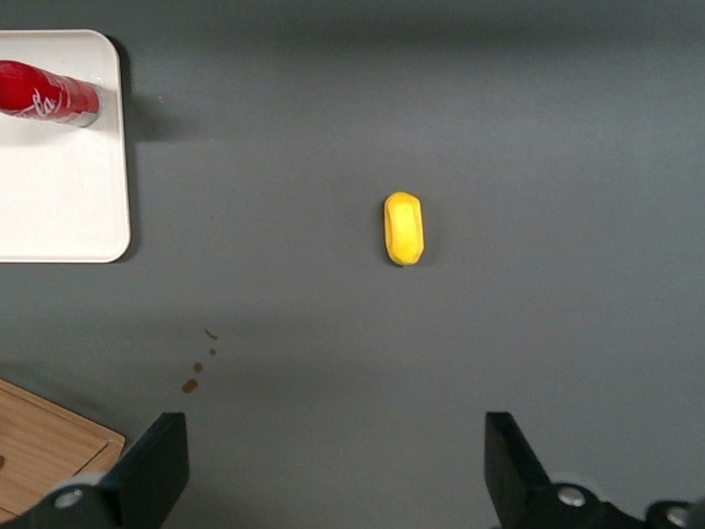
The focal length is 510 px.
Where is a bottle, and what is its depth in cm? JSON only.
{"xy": [19, 89], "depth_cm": 46.7}
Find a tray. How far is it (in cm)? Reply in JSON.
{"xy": [28, 189], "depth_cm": 59.9}
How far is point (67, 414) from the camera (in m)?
0.63
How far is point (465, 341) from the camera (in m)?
0.62
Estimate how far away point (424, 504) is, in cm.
64.8
